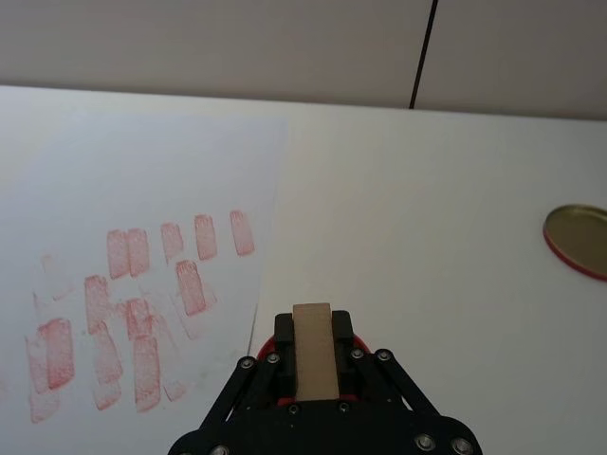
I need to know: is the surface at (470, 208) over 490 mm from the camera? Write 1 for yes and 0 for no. 0
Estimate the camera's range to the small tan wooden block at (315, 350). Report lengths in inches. 6.2 in
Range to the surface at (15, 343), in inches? 8.2 in
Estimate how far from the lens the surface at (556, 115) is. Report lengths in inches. 14.4 in
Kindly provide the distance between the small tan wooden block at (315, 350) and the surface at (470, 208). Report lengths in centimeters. 19.1 cm
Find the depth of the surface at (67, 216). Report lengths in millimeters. 273 mm
